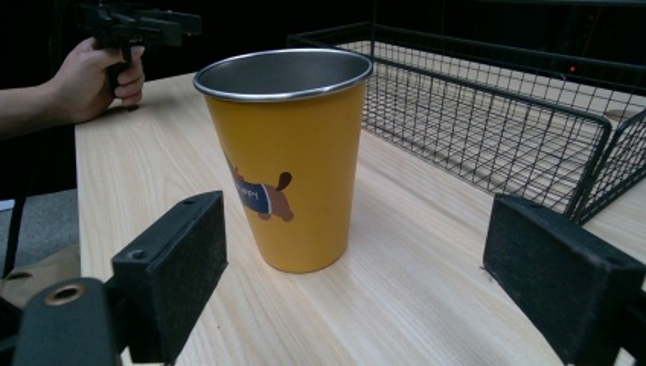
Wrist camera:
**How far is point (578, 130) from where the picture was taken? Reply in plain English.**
31.7 cm or so.

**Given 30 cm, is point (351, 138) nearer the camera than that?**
Yes

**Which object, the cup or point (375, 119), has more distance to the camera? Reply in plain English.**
Point (375, 119), by depth.

